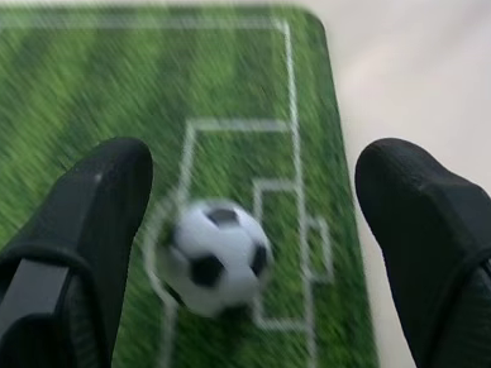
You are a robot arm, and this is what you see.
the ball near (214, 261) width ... 2.2 centimeters.
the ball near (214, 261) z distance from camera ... 9.9 centimeters.
